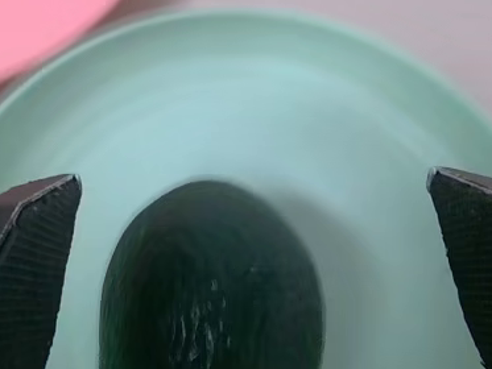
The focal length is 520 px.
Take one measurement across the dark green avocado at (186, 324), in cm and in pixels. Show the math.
Physical span: about 5.0 cm
Opposite edges: (100, 324), (323, 324)
Apparent span = 323 - 100 = 223 px
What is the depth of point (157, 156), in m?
0.17
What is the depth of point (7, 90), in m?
0.17
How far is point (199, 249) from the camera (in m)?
0.11
